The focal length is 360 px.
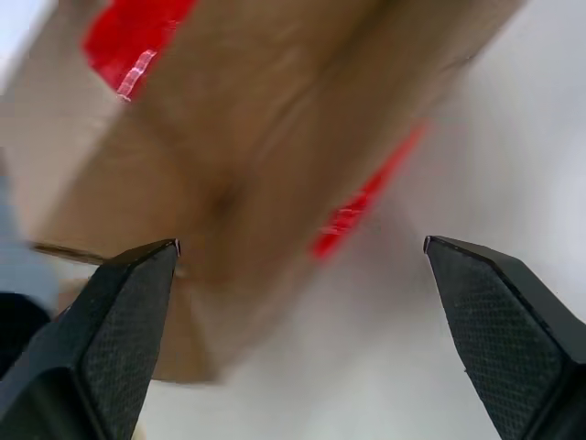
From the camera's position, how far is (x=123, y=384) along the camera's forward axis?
65 mm

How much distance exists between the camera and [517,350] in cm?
6.3

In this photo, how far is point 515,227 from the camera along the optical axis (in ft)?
0.334

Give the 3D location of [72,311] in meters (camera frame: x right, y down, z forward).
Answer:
(-0.036, 0.016, 0.061)

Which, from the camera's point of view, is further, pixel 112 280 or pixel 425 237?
pixel 425 237

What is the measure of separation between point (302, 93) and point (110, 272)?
0.285ft

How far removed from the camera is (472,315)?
0.255ft

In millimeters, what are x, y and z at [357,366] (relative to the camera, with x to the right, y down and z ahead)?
(21, 44, 107)

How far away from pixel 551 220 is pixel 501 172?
1.9 cm

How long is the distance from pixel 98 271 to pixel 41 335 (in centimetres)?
1.6

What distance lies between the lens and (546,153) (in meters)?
0.101

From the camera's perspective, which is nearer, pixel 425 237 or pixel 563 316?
pixel 563 316

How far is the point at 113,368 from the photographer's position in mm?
61

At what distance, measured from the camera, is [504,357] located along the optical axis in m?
0.066

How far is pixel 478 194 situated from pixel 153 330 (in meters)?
0.096

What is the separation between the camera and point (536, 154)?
0.102 meters

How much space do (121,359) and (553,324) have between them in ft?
0.244

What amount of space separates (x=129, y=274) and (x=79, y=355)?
0.019m

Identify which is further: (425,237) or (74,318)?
(425,237)

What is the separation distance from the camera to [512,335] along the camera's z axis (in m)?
0.064

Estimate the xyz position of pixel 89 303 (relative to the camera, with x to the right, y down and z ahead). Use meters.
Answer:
(-0.034, 0.015, 0.062)
